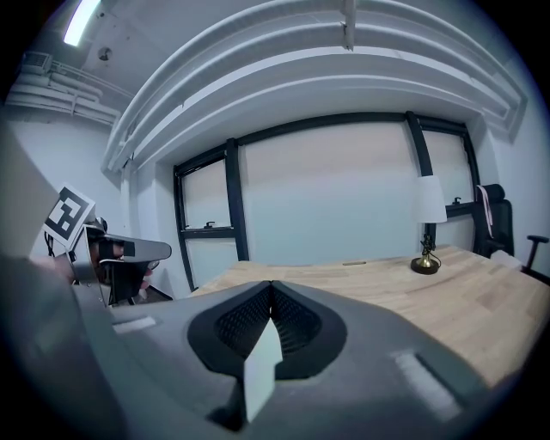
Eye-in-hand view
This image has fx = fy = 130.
### How much distance separates the camera from pixel (339, 119) (cm)? Leave out the unit.
79.6

### Guess how far pixel (293, 100) is from the lens. [cm] Leave out the unit.
66.7

### Could you figure out which of pixel (212, 185) and pixel (221, 103) is farther away?
pixel (212, 185)

